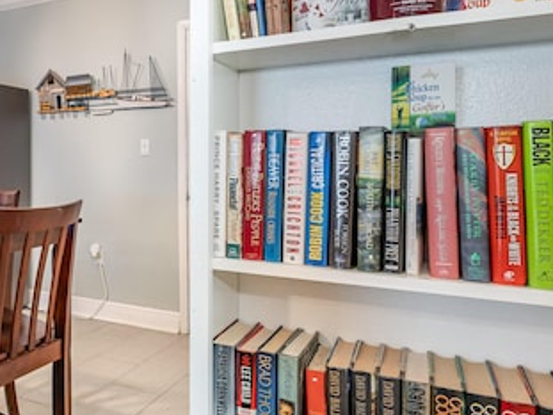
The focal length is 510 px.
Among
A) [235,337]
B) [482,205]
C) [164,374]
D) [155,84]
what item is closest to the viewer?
[482,205]

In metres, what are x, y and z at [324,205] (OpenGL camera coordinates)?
(0.08, 0.01, -0.94)

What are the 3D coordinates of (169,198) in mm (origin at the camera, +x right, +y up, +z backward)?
(-693, 58, -3235)

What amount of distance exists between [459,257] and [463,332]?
0.85 ft

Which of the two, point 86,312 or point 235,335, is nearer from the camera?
point 235,335

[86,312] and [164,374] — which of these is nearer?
[164,374]

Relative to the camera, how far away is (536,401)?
91cm

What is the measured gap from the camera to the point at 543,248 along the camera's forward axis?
851mm

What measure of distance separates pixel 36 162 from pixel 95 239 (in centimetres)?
76

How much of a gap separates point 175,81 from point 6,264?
7.13ft

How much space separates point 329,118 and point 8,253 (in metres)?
0.83

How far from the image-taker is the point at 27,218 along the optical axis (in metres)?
1.21

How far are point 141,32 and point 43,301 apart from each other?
203cm

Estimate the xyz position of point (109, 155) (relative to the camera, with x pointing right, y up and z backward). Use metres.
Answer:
(-1.14, 0.35, -3.33)

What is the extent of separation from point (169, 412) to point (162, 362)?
0.56 meters

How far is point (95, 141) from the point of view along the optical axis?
335 centimetres

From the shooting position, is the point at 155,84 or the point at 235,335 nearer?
the point at 235,335

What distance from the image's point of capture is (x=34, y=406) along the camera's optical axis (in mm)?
2191

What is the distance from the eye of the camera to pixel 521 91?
40.0 inches

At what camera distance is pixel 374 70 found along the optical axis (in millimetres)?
1075

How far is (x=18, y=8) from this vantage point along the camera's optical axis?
342 centimetres

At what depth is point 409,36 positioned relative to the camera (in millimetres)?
907

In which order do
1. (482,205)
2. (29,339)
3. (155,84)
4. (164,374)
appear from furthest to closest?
(155,84) → (164,374) → (29,339) → (482,205)
